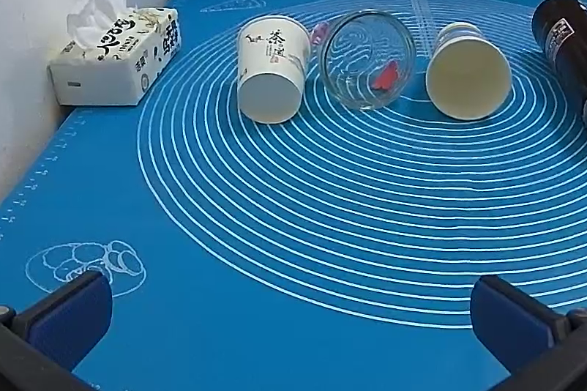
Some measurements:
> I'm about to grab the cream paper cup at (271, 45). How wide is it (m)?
Approximately 0.054 m
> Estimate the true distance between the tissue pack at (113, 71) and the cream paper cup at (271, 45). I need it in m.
Approximately 0.149 m
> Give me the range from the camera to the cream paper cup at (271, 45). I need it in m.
Approximately 0.443 m
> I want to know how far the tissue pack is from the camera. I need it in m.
Approximately 0.471 m
